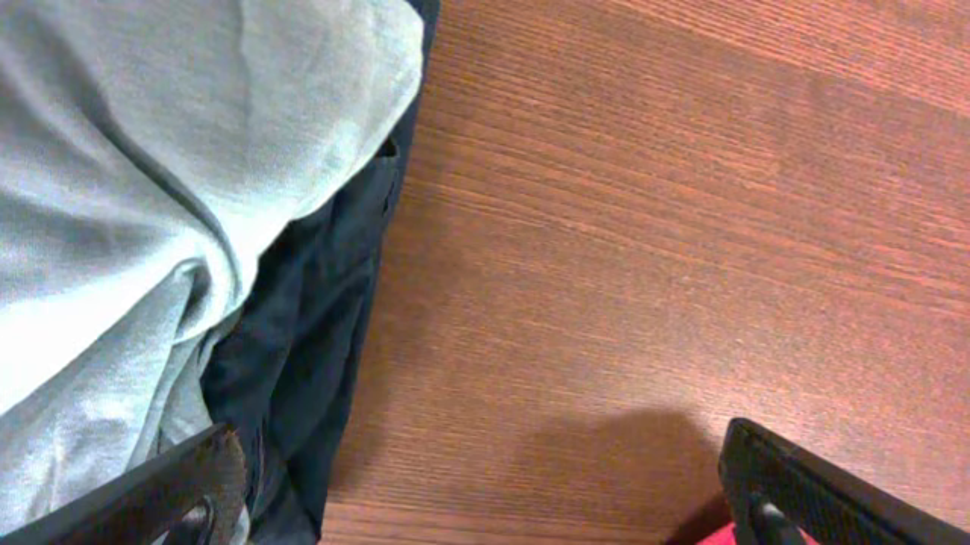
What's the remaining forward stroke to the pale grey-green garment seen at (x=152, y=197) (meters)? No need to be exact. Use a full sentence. The approach-axis offset between the TCP and the pale grey-green garment seen at (x=152, y=197) is 0.04 meters.
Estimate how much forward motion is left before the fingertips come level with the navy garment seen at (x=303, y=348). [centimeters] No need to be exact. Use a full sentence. The gripper's remaining advance to be level with the navy garment seen at (x=303, y=348) is 8 centimeters.
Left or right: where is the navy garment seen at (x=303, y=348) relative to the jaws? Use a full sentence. With the gripper as reference, the navy garment seen at (x=303, y=348) sits to the left.
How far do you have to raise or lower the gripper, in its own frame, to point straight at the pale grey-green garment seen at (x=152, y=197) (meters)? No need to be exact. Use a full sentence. In the end effector's frame, the vertical correction needed to align with the pale grey-green garment seen at (x=152, y=197) is 0.04 meters up.
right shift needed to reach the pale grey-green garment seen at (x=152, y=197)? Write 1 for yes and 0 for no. 0
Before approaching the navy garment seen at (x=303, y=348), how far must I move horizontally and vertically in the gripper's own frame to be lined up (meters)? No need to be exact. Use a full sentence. The sideways and vertical offset from the gripper's axis to the navy garment seen at (x=303, y=348) is 0.07 meters left and 0.03 meters down.
